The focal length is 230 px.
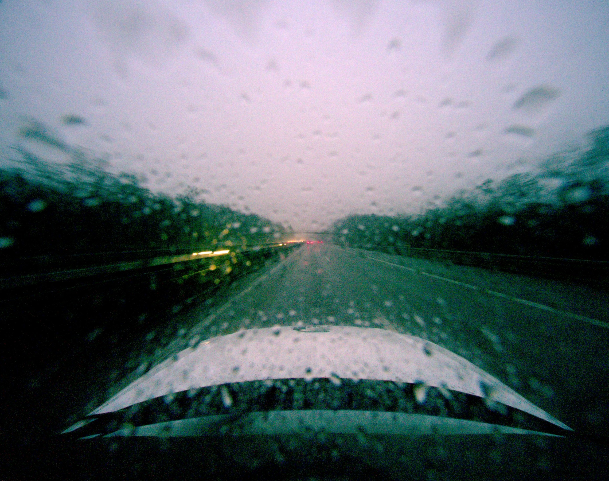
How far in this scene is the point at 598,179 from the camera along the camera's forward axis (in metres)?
33.3

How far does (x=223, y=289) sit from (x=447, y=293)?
6.72 m

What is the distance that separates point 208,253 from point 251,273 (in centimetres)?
953

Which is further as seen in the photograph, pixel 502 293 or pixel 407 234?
pixel 407 234

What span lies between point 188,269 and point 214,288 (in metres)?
1.00

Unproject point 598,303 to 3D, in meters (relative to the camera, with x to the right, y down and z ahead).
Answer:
(6.66, 1.46, 5.24)

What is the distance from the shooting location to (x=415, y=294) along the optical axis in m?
6.34

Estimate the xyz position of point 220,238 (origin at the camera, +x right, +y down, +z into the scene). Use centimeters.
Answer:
(-735, -6, 1909)

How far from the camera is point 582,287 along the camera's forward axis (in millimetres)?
6993

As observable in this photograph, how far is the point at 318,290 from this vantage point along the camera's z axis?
6.95 m

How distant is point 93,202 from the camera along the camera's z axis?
36.9 m

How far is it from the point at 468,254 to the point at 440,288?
8997 mm

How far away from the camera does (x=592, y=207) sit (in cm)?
3159

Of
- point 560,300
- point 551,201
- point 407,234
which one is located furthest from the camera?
point 551,201

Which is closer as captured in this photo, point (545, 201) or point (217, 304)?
point (217, 304)

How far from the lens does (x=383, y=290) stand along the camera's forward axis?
22.8ft

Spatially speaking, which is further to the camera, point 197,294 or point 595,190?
point 595,190

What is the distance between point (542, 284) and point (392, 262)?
25.6 ft

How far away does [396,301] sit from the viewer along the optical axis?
5.69 m

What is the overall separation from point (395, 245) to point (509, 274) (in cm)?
1372

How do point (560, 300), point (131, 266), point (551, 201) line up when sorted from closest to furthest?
point (131, 266) → point (560, 300) → point (551, 201)

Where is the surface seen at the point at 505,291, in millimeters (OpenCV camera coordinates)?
(5494, 1449, 6349)

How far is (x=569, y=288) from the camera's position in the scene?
267 inches
